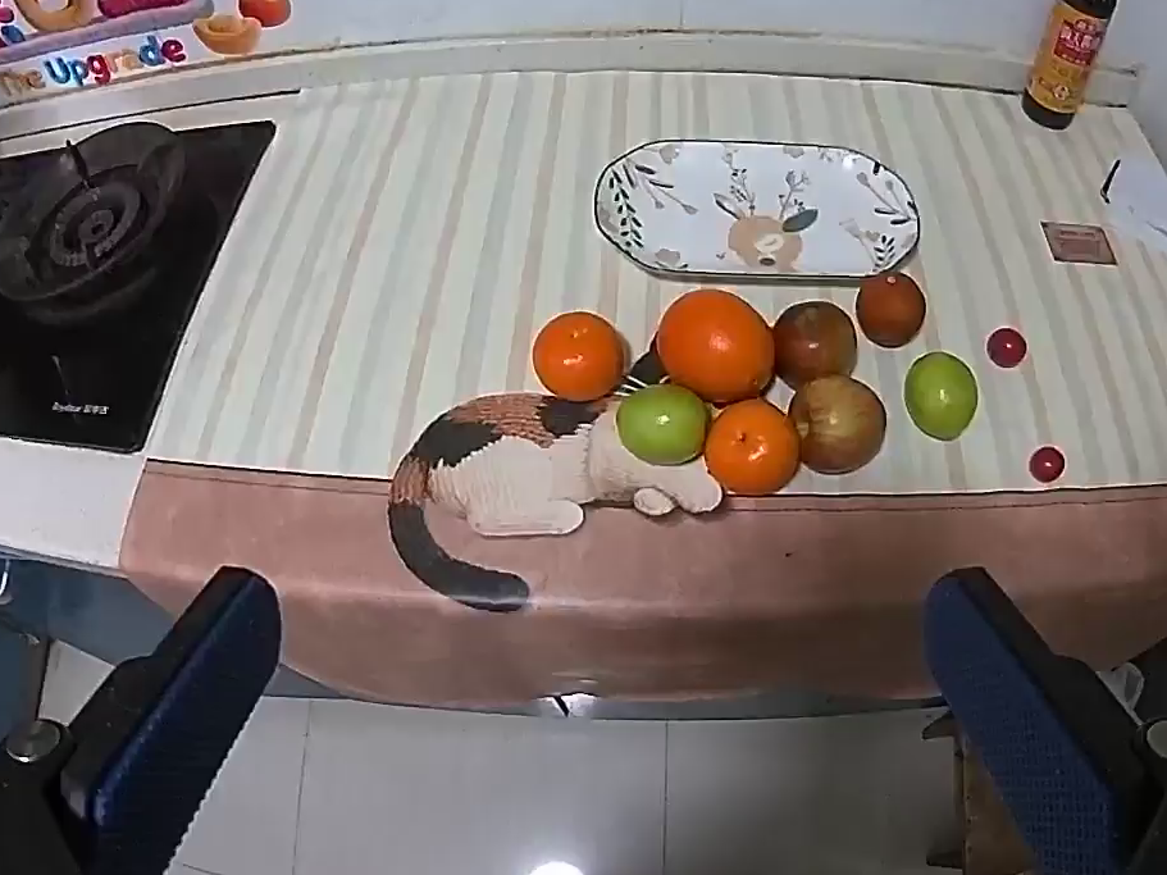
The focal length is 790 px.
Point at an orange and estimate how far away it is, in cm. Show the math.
Location: (718, 347)
Edges: (664, 317), (773, 375)
Span in pixels = √((773 − 664)² + (375 − 317)²) = 123 px
True span ≈ 8.6 cm
Distance from the camera = focal length × true span / span in pixels = 790 × 8.6 / 123 = 55.2 cm
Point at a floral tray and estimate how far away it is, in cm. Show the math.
Location: (682, 204)
Edges: (594, 204), (918, 215)
Span in pixels = √((918 − 594)² + (215 − 204)²) = 324 px
True span ≈ 28.4 cm
Distance from the camera = focal length × true span / span in pixels = 790 × 28.4 / 324 = 69.2 cm
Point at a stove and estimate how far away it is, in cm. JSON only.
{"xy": [33, 308], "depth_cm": 64.2}
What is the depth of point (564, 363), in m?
0.552
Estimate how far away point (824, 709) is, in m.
1.112
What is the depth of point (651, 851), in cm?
101.8
